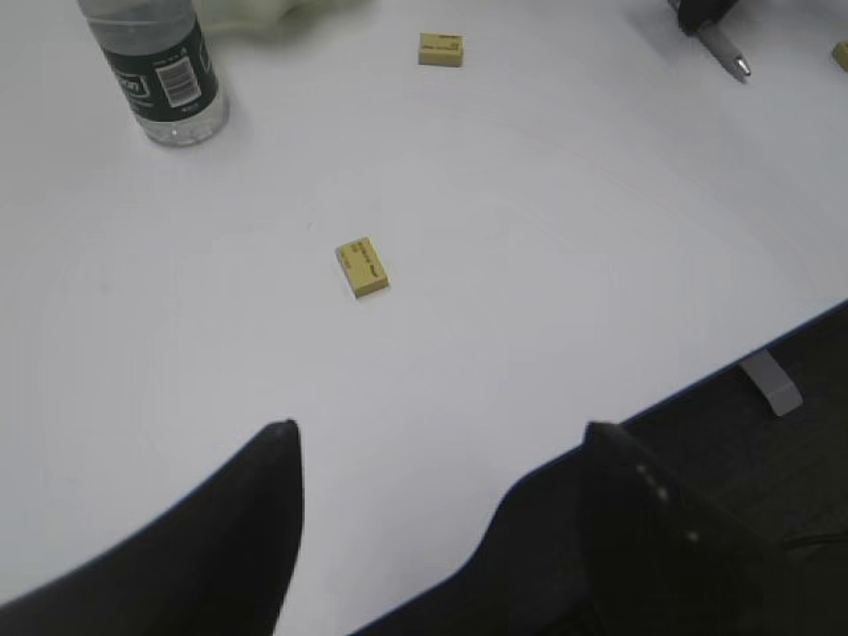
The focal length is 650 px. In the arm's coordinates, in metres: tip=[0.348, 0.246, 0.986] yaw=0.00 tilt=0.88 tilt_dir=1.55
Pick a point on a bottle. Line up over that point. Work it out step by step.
Bottle: pixel (157, 68)
Where the gripper would land: (416, 587)
Error right in the picture ≈ -0.156 m
Error up in the picture ≈ 0.272 m
Picture right, in the arm's axes = (cos(yaw), sin(yaw)) = (cos(0.00), sin(0.00)) = (1.000, 0.000)
Picture up, in the arm's axes = (-sin(yaw), cos(yaw)) = (0.000, 1.000)
Move = error right · picture right + error up · picture up = -0.156 · (1.000, 0.000) + 0.272 · (0.000, 1.000) = (-0.156, 0.272) m
New position = tip + move = (0.348, 0.246) + (-0.156, 0.272) = (0.192, 0.518) m
Length of the move = √((-0.156)² + 0.272²) = 0.314 m
Lined up before the move (within 0.02 m)? 0.314 ≥ 0.02, so no
